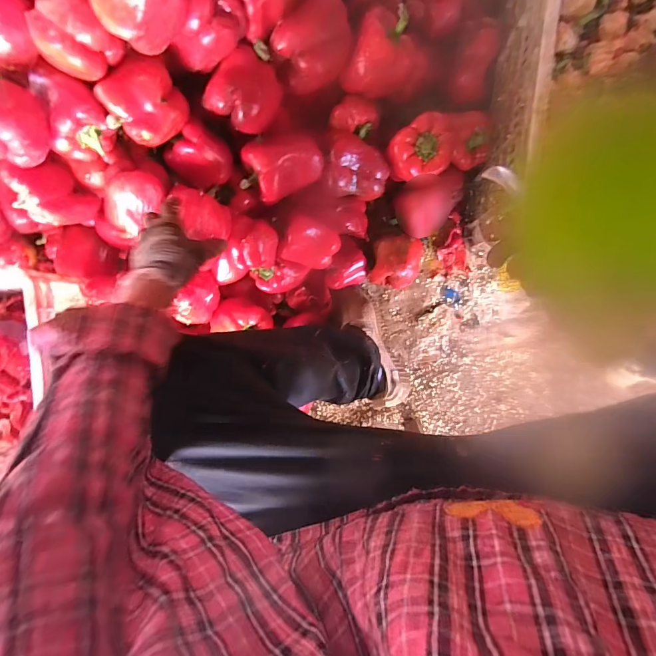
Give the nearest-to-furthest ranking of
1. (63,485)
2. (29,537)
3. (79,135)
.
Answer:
(29,537) < (63,485) < (79,135)

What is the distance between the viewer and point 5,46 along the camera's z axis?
442mm

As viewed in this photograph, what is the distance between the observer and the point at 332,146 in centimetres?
56.1

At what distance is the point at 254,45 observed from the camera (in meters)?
0.504

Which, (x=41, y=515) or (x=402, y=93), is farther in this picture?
(x=402, y=93)

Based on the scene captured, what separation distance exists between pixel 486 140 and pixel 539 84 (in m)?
0.209

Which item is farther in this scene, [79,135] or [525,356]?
[525,356]

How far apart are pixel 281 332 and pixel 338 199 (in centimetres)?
23.3

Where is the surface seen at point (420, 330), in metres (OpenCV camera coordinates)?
(0.185, 0.005, 0.747)

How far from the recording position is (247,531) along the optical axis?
27.5cm

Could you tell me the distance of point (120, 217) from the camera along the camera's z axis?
0.533m

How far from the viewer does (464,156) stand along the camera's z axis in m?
0.618

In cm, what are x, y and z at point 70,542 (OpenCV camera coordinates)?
(-15.1, 12.6, 22.0)

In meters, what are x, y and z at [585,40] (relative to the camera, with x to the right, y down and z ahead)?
(0.441, -0.493, 0.641)

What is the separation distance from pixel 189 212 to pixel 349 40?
331mm

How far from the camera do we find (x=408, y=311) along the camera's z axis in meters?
0.746

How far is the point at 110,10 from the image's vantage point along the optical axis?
1.366 ft

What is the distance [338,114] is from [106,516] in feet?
1.933

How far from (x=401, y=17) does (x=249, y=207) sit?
0.334 metres

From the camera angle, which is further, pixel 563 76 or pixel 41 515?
pixel 563 76

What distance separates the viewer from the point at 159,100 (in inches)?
19.15

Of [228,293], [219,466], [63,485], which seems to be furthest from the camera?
[228,293]

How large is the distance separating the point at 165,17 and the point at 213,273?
1.118 ft
